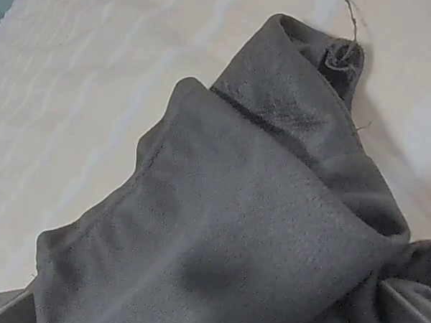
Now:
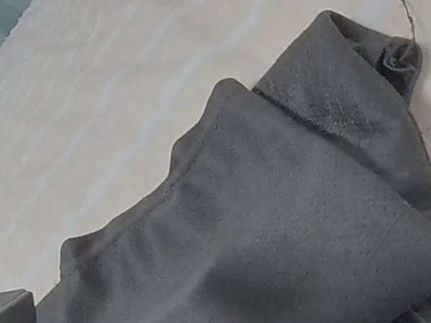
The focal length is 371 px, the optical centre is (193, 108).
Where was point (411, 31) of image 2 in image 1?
[354, 33]
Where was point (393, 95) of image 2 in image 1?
[329, 92]
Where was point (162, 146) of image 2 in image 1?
[130, 143]
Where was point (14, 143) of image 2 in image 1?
out of view
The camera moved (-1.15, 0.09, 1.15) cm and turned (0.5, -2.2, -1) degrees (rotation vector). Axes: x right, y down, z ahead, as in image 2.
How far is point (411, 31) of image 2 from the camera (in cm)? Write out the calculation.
Same point in image 1: (354, 33)
Lens distortion: too large to triangulate
Depth ≈ 13.0 cm
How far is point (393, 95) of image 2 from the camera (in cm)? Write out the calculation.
Same point in image 1: (329, 92)
Lens distortion: too large to triangulate
Depth ≈ 10.8 cm
